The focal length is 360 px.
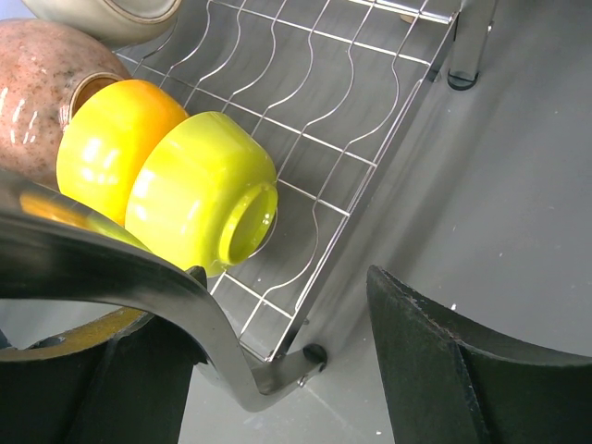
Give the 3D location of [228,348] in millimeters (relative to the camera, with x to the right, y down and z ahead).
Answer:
(-22, 40, 116)

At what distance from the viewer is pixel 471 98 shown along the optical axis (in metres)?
0.292

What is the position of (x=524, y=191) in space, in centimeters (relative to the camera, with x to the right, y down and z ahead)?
(16.9, -2.5, 26.6)

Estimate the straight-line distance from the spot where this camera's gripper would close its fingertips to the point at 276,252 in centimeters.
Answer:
16.6

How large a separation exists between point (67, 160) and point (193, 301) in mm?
182

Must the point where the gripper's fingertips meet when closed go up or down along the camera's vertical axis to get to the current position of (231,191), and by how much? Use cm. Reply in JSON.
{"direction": "up", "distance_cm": 3.8}

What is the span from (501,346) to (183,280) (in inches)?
2.71

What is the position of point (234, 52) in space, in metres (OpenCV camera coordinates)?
(-0.064, -0.179, 0.373)

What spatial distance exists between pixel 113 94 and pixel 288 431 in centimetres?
27.2

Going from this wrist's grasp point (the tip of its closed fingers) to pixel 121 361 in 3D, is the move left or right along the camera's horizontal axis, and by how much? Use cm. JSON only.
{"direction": "left", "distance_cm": 3.2}

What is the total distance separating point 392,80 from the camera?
0.315m

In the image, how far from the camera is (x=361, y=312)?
283 millimetres

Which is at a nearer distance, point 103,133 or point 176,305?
point 176,305

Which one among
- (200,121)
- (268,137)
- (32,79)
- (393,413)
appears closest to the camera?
(393,413)

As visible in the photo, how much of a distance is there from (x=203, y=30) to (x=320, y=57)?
145 millimetres

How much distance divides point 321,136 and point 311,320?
0.160 metres

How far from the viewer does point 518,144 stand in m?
0.274

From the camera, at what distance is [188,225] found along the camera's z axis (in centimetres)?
19.3

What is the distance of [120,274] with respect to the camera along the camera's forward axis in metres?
0.064

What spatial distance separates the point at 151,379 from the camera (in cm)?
8.9

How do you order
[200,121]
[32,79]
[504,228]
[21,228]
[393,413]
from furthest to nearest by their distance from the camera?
1. [504,228]
2. [32,79]
3. [200,121]
4. [393,413]
5. [21,228]

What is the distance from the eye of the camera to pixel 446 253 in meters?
0.273

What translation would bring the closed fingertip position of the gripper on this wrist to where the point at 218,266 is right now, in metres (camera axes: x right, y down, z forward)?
(-0.043, 0.005, 0.071)

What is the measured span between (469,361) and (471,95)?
28.5cm

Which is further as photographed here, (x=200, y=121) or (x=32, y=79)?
(x=32, y=79)

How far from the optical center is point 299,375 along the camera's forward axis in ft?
0.733
